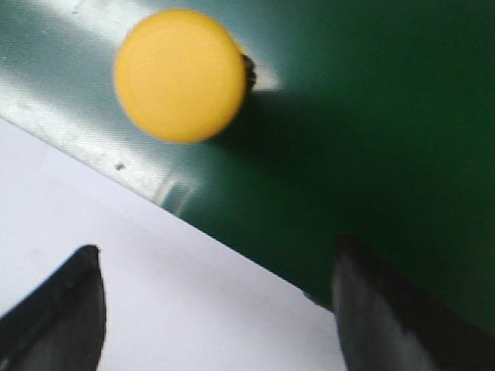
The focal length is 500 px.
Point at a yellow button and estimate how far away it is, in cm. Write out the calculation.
Location: (180, 80)
Endpoints: (180, 9), (180, 141)
Apparent span = 141 − 9 = 132 px
Real span ≈ 2.6 cm
Depth = focal length × real span ÷ apparent span = 500 × 2.6 ÷ 132 = 9.8 cm
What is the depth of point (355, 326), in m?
0.103
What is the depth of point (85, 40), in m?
0.218
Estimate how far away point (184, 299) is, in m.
0.295
